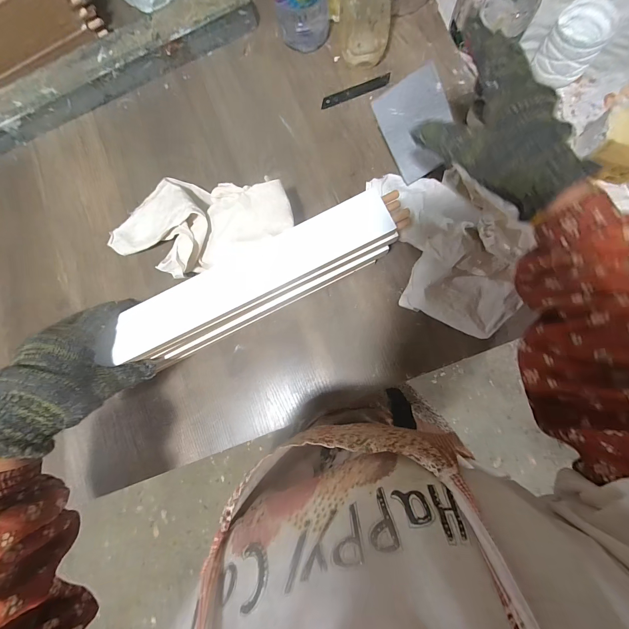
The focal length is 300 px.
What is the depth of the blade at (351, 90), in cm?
40.7
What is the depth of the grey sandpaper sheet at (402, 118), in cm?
33.3
